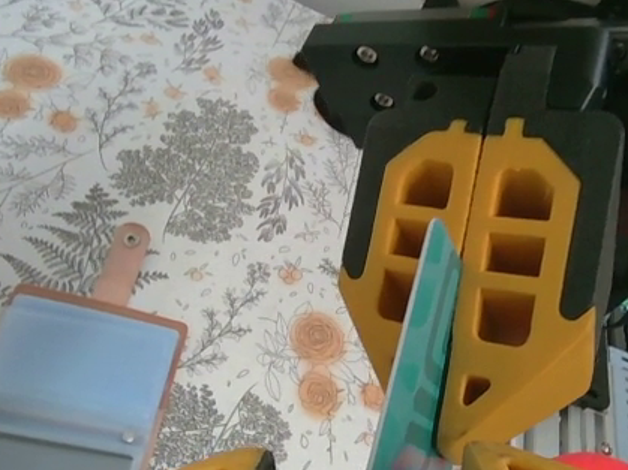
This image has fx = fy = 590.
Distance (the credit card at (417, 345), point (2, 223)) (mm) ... 366
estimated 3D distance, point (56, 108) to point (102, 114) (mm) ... 33
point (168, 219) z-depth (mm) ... 432
